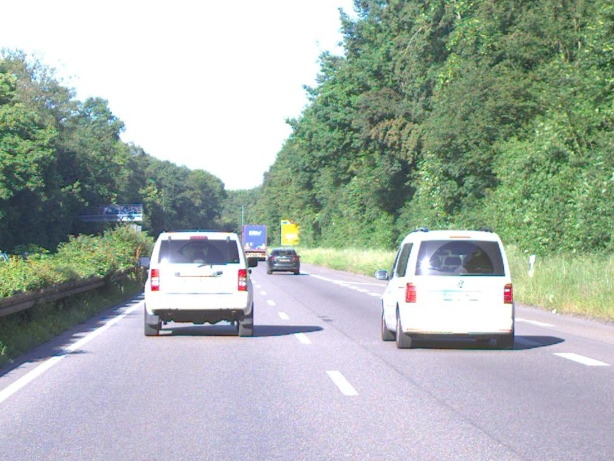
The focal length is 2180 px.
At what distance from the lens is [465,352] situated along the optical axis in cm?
3146

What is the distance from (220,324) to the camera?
36.0 m

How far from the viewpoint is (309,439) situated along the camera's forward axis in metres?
17.5

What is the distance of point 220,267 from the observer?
3505 cm

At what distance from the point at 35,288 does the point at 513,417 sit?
1459 cm

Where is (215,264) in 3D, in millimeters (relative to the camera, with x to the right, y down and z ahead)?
(-1469, 542, 35065)

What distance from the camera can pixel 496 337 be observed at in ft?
105

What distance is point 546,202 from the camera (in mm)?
73207

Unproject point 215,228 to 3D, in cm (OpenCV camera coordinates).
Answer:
(-149, -3, 3555)

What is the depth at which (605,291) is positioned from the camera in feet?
164

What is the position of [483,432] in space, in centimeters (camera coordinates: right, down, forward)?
(148, 169, 1841)

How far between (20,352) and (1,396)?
5057mm

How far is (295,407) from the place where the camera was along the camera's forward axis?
69.0 feet

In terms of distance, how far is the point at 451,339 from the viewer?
32154 mm

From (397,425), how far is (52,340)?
12935 millimetres

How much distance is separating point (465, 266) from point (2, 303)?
7.04m
